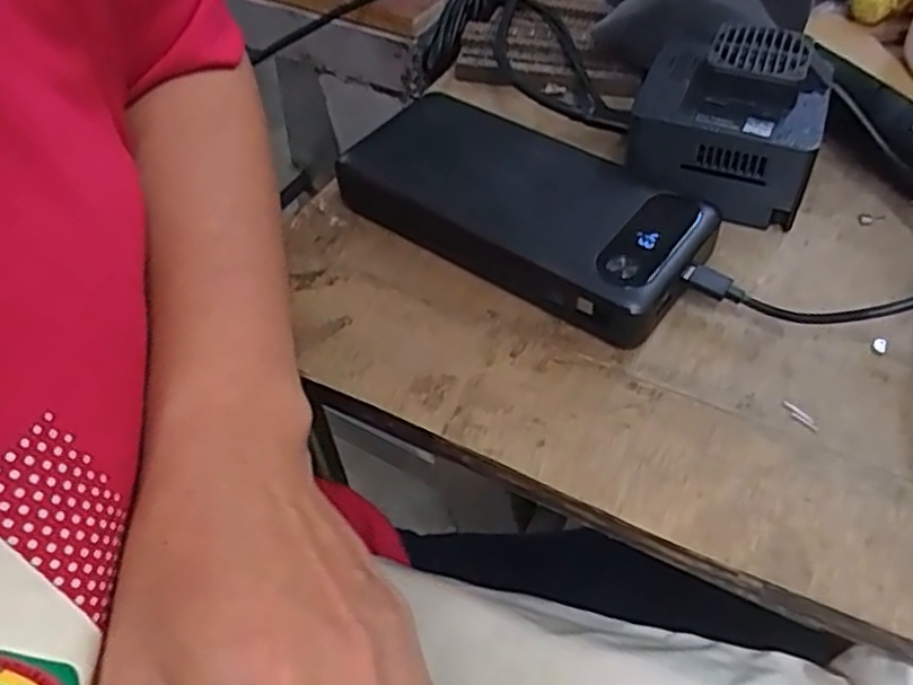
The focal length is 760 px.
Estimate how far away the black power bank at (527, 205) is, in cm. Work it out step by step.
Endpoints: (371, 132), (685, 287)
Actual size ≈ 14.8 cm
Size in the image = √((685 - 371)² + (287 - 132)²) = 350 px
Distance = focal length × actual size / size in the image = 760 × 14.8 / 350 = 32.1 cm
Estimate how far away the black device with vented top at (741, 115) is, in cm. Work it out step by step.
Endpoints: (732, 25), (732, 223)
Actual size ≈ 8.7 cm
Size in the image = 223 - 25 = 198 px
Distance = focal length × actual size / size in the image = 760 × 8.7 / 198 = 33.4 cm
